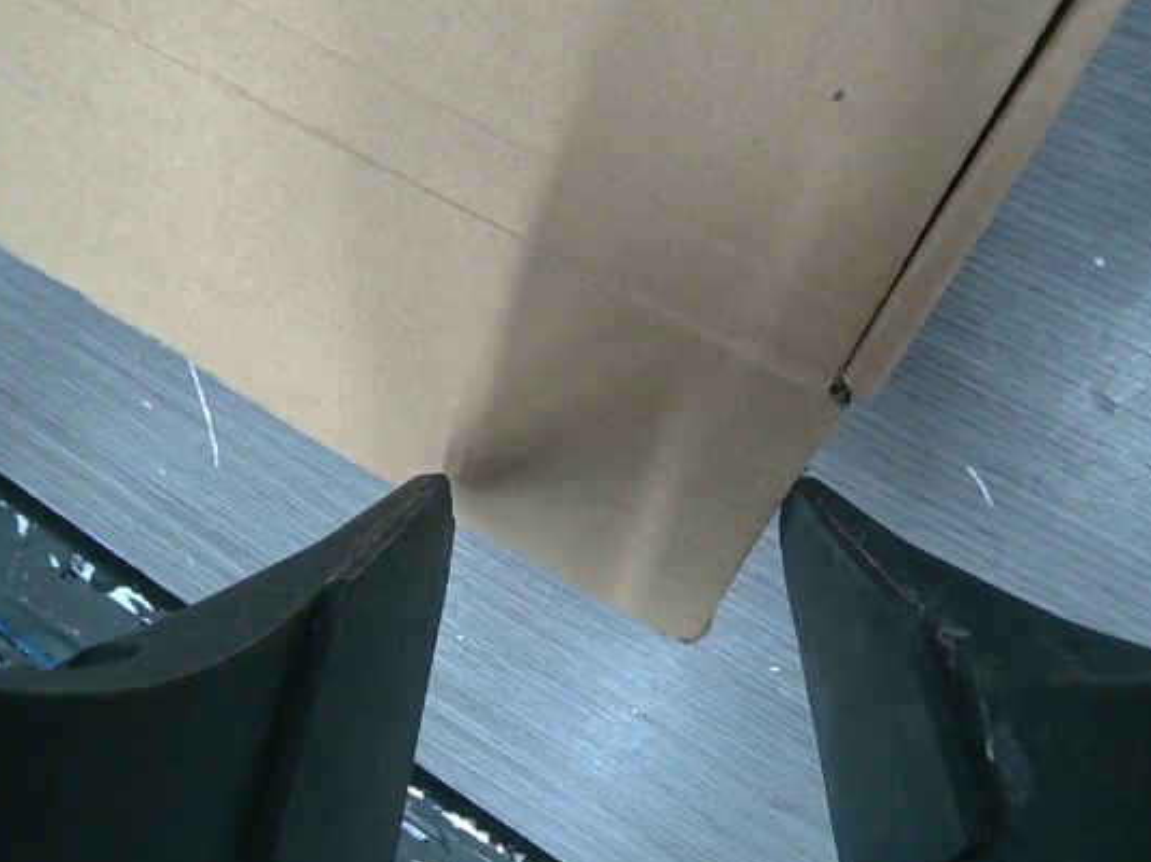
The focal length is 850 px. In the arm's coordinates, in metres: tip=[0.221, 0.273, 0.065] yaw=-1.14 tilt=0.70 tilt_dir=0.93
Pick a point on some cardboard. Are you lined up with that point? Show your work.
Cardboard: at (533, 177)
Spot straight below the gripper: (607, 488)
Error right in the image ≈ -0.005 m
Error up in the image ≈ 0.054 m
Image right, in the arm's axes = (cos(yaw), sin(yaw)) = (cos(-1.14), sin(-1.14)) = (0.418, -0.909)
Image up, in the arm's axes = (-sin(yaw), cos(yaw)) = (0.909, 0.418)
Move = error right * image right + error up * image up = -0.005 * (0.418, -0.909) + 0.054 * (0.909, 0.418) = (0.047, 0.027) m
New position = tip + move = (0.221, 0.273) + (0.047, 0.027) = (0.268, 0.300) m
Length of the move = sqrt(0.047^2 + 0.027^2) = 0.054 m
Lined up (within 0.02 m)? 0.054 >= 0.02, so no
